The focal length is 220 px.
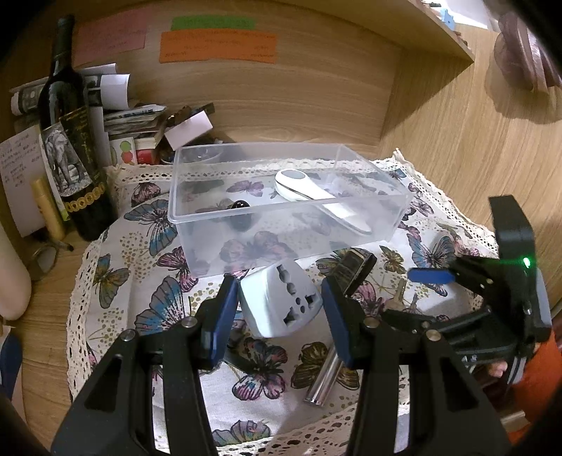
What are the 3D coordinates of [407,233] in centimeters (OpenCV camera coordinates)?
(18.8, 1.1, 28.2)

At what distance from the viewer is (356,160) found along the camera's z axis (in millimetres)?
301

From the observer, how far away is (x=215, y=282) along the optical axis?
0.186m

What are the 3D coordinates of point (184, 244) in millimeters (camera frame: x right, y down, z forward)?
(-74, 14, 154)

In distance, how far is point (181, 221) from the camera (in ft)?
0.452

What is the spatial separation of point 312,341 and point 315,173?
0.294 metres

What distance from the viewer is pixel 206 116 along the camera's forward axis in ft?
0.940

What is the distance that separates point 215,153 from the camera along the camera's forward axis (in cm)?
27.6

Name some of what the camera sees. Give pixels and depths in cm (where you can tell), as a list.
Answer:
- butterfly tablecloth (140, 280): 17.0 cm
- shelf (438, 38)
- wooden side wall (474, 147)
- white travel adapter (281, 301): 10.0 cm
- clear bin (218, 241)
- wooden back wall (281, 94): 36.5 cm

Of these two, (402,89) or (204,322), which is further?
(402,89)

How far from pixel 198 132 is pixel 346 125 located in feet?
1.112

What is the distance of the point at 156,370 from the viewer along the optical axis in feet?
0.366

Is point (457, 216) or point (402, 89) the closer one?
point (457, 216)

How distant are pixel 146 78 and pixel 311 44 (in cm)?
31.2

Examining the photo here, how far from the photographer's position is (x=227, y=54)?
27.9 cm

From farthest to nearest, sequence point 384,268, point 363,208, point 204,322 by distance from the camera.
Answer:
point 384,268, point 363,208, point 204,322

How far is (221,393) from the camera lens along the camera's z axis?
4.42 inches

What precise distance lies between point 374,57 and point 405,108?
0.470ft
